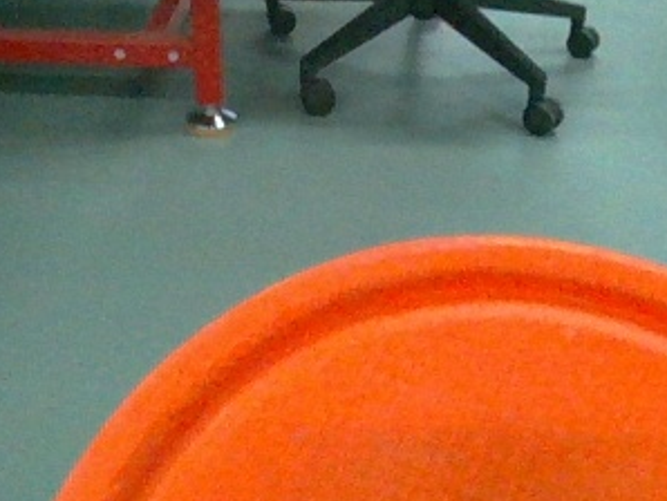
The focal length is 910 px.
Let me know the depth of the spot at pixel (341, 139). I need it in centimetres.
142.4 centimetres
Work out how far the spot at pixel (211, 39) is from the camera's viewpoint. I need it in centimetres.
135.1 centimetres
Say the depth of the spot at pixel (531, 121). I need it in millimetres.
1448 millimetres
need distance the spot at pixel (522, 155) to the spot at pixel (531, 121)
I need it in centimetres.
8.4 centimetres
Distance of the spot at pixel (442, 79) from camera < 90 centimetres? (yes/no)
No
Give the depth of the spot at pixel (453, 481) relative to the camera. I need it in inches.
4.2 inches
